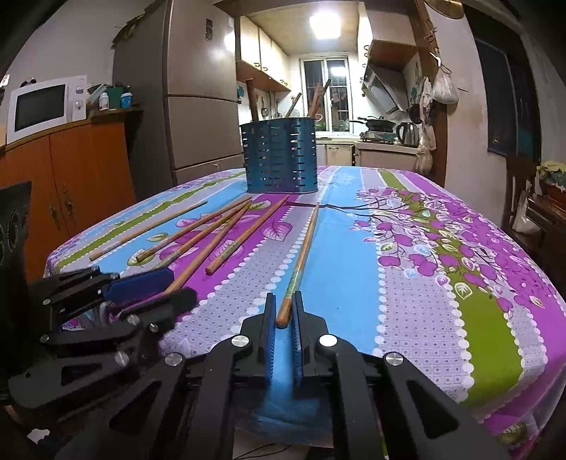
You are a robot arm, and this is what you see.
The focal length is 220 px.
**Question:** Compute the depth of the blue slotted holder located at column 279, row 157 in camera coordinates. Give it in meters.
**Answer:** 0.376 m

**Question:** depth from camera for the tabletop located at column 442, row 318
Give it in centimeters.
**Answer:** 10.4 cm

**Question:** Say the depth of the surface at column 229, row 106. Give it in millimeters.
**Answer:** 1086 mm

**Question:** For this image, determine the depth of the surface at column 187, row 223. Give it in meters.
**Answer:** 0.302 m

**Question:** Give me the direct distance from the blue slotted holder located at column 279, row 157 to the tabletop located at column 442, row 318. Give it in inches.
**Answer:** 13.9 in

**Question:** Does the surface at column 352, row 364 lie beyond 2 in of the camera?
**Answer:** yes

